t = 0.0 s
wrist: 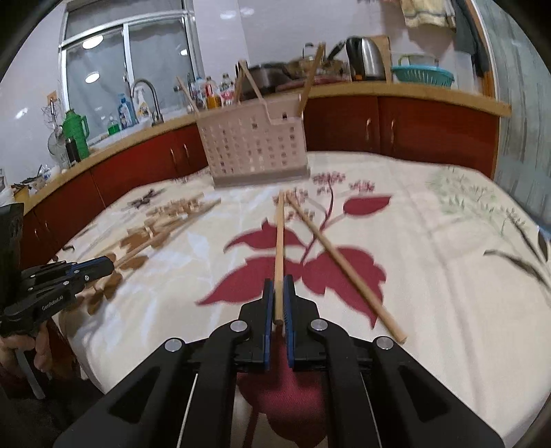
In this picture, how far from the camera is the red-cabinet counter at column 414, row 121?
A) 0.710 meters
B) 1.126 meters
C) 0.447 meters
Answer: C)
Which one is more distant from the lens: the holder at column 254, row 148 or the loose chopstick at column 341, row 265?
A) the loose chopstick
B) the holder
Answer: B)
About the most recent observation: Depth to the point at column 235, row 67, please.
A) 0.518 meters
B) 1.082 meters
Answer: B)
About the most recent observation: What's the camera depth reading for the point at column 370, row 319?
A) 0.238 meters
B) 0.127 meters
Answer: B)
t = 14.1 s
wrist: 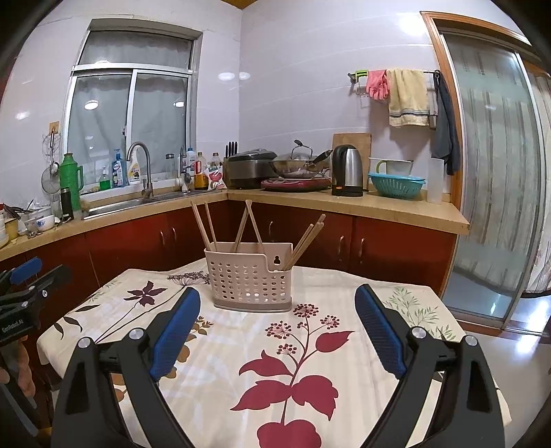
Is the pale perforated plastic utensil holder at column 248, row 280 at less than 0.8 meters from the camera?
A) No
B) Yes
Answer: B)
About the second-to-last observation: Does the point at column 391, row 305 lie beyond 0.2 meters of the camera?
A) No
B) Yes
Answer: A)
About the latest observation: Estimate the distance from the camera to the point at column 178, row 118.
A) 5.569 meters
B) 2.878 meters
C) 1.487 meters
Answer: C)
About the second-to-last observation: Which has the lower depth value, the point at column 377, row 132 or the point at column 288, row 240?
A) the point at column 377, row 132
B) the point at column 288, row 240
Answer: B)
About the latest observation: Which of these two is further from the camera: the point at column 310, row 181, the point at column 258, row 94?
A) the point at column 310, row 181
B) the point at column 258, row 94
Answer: B)
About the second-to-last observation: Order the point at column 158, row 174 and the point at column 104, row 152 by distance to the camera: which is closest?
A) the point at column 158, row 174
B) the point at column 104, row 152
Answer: B)
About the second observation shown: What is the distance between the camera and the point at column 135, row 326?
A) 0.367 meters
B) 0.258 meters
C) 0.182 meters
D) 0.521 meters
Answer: A)
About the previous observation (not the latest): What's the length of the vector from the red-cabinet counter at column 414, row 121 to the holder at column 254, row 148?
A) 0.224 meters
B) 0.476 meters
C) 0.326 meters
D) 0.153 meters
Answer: B)
